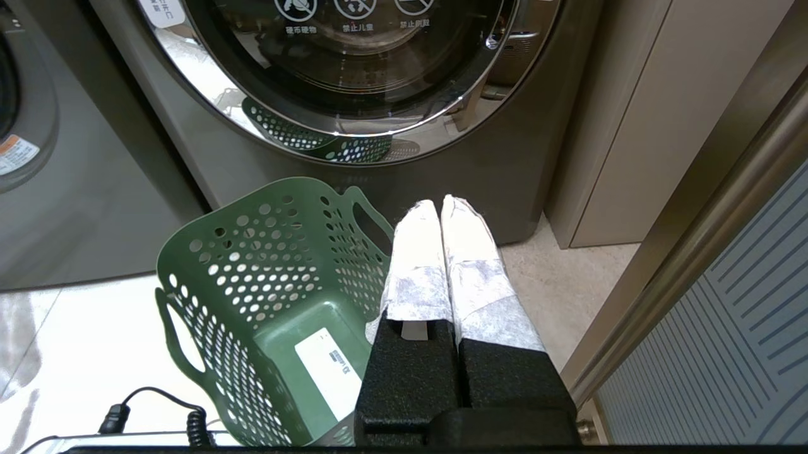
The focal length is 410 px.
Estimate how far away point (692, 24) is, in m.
0.510
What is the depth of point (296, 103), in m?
0.581
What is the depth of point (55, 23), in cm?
52.0
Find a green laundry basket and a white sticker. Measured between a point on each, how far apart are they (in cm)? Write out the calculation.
Green laundry basket: at (273, 267), depth ≈ 72.2 cm
White sticker: at (335, 377), depth ≈ 72.6 cm
Offset in the image plane ≈ 22.4 cm
Depth offset = 72.6 - 72.2 = 0.4 cm
Distance = √(offset in the image plane² + depth offset²) = √(22.4² + 0.4²) = 22.4 cm
